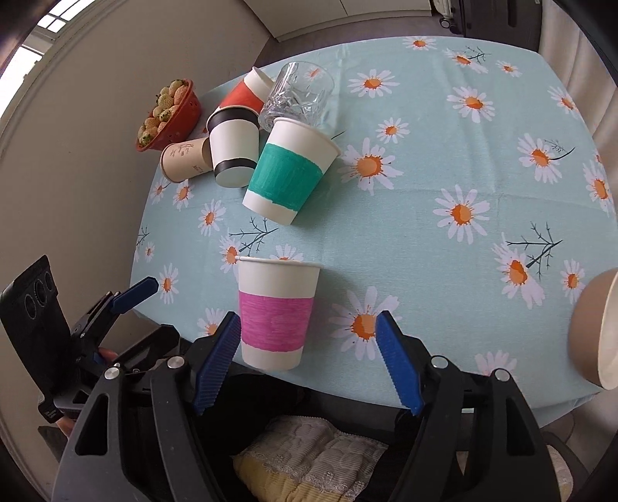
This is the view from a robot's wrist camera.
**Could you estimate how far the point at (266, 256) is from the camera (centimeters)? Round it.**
approximately 26 centimeters

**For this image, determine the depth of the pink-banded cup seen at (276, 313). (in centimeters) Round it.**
approximately 17 centimeters

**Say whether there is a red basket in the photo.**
Yes, there is.

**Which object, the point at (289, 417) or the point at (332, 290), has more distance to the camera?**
the point at (289, 417)

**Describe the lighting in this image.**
Soft, fairly even indoor light

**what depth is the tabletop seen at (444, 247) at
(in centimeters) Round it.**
approximately 18 centimeters

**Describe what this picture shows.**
A gripper with blue finger pads reaches toward a table with a light blue daisy-print covering, where several paper cups, a clear container and a red basket sit.

